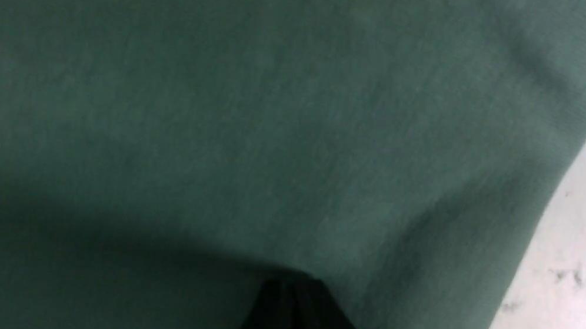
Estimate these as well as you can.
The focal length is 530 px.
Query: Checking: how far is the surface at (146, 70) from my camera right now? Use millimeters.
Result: ~117 millimeters
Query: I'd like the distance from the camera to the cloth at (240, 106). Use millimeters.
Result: ~118 millimeters
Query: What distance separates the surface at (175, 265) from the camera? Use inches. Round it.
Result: ~5 inches
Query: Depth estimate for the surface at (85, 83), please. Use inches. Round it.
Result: ~5 inches
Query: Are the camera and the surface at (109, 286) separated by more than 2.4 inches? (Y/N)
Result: Y
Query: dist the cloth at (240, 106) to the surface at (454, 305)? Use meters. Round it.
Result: ~0.07 meters
